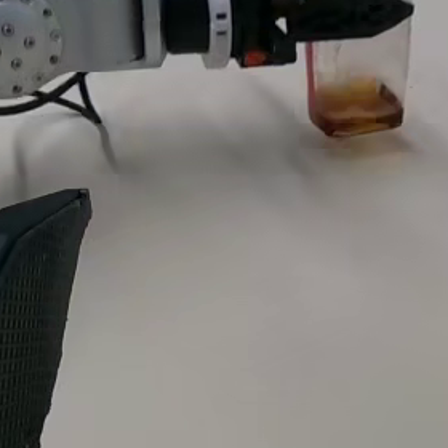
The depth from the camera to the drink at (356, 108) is 40.2 cm.
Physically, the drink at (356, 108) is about 5.7 cm in length.
